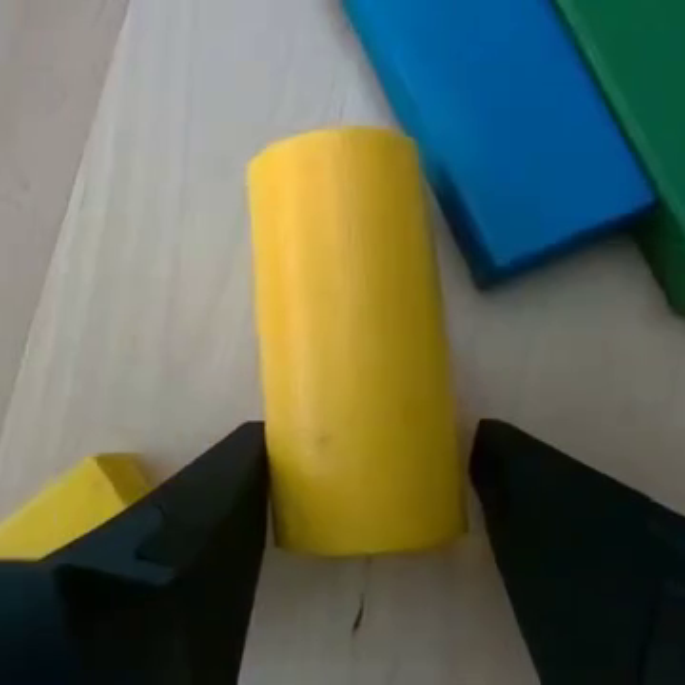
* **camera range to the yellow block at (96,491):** 9 cm
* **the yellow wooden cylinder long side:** 6 cm
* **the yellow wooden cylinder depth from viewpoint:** 8 cm
